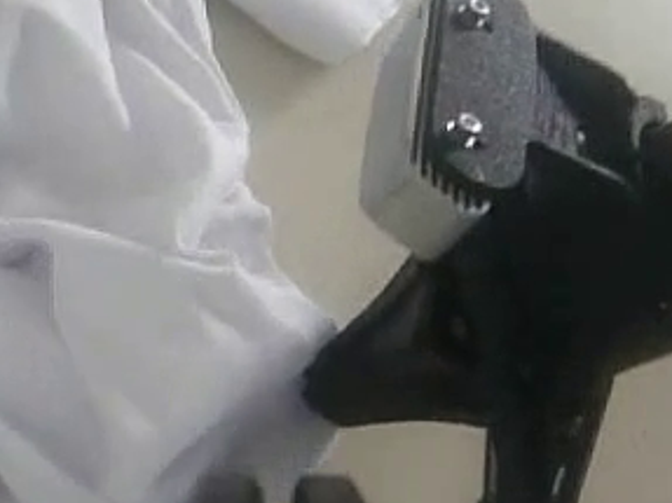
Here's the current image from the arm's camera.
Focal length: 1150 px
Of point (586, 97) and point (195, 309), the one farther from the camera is point (195, 309).
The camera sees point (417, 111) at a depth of 24.6 centimetres.
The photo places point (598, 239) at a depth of 26.3 centimetres.
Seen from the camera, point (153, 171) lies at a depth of 36.9 centimetres.
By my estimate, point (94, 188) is 36.3 centimetres from the camera.
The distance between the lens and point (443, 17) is 25.7 centimetres.
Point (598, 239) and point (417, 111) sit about 5.3 centimetres from each other.
